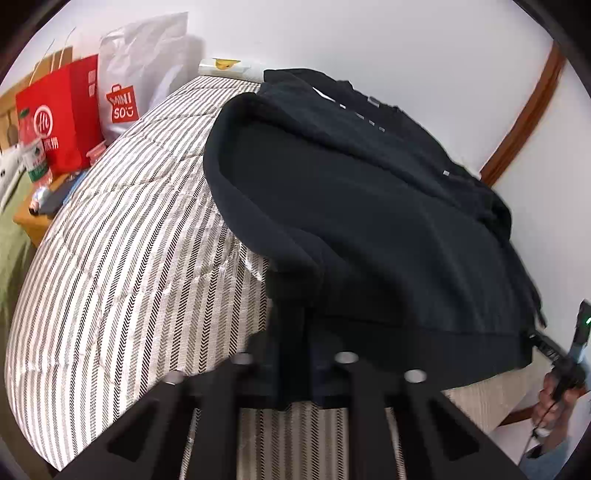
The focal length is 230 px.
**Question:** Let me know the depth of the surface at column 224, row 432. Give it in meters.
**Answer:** 0.045 m

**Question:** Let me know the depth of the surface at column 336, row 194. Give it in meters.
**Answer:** 0.204 m

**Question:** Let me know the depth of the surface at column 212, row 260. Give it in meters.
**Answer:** 0.139 m

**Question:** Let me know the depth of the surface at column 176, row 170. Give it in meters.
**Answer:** 0.174 m

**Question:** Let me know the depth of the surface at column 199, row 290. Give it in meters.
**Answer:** 0.126 m

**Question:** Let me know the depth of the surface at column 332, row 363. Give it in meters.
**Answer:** 0.076 m

